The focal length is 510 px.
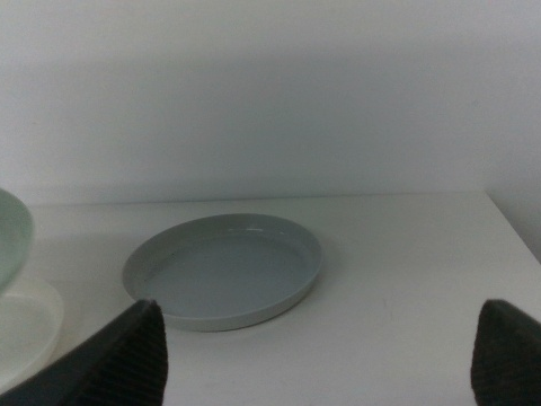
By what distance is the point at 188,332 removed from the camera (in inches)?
16.36

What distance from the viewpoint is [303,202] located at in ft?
2.088

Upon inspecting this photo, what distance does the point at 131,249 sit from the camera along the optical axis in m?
0.560

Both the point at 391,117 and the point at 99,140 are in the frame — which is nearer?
the point at 391,117

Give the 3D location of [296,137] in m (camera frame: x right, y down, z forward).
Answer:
(0.033, -0.082, 0.630)

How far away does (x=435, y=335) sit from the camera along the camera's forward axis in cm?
40.0

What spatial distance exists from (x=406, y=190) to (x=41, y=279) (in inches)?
17.00

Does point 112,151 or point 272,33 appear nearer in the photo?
point 272,33

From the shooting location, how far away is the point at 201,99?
0.619 metres

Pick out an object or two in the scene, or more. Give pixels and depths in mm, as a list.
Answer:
- grey bowl (227, 271): 494 mm

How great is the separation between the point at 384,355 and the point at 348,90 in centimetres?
33.1

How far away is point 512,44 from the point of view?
1.850 feet

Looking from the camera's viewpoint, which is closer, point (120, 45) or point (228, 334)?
point (228, 334)

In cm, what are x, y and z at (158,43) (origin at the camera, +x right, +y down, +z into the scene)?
(-12.8, -18.3, 59.4)

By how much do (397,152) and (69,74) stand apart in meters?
0.406

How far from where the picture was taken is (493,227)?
0.558 m

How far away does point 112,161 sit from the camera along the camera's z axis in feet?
2.174

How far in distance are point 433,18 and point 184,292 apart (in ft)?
1.300
